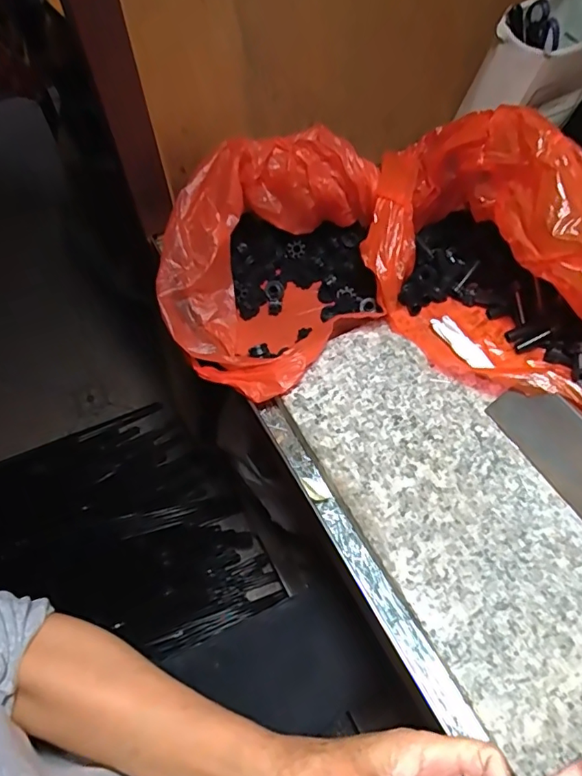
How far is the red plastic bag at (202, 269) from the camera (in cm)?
46.6
